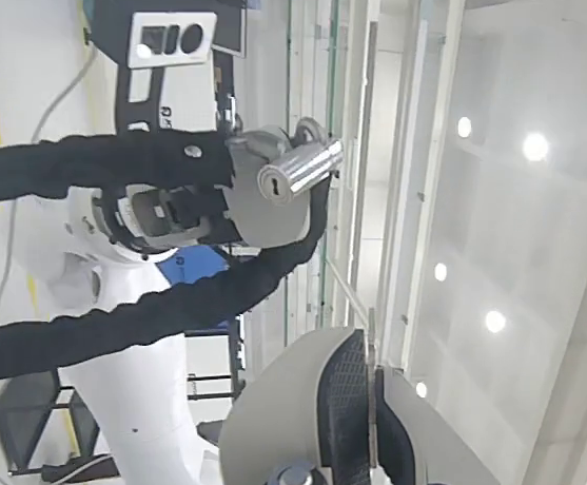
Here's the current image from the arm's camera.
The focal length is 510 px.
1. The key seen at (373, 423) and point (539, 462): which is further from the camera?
Point (539, 462) is further.
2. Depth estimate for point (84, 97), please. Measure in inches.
About 166.3 in.
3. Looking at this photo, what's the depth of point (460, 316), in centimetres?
Its depth is about 547.2 cm.
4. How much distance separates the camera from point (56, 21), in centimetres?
Roughly 381.5 cm.
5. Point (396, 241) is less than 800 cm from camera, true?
Yes.
